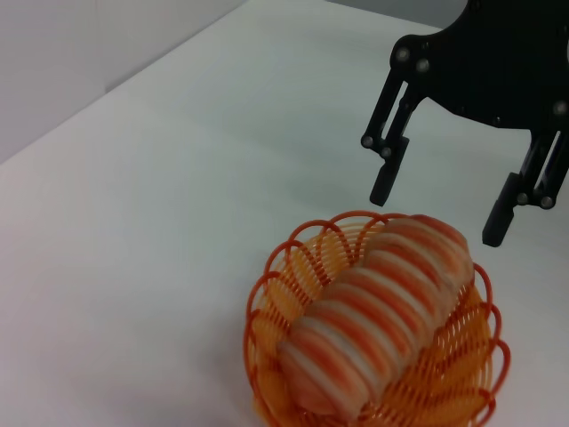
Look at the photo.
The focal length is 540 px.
the basket at (268, 294) observed depth: 29 centimeters.
the spot at pixel (446, 243) distance from the spot at pixel (229, 330): 13 centimeters.
the spot at pixel (188, 398)–the long bread at (373, 311) distance: 11 centimeters.
